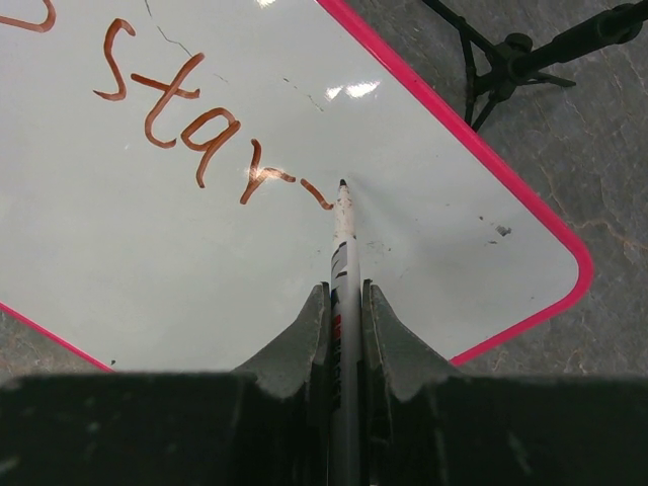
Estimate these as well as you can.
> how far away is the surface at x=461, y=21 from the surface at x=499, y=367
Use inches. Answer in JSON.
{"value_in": 12.6}
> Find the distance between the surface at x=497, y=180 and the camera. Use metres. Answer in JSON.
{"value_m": 0.173}
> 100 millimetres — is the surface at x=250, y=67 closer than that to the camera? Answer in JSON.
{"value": false}
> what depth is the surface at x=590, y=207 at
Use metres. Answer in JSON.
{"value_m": 0.426}
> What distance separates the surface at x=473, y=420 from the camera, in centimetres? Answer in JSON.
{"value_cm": 3.1}
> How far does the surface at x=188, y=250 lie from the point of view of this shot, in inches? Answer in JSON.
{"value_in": 9.3}
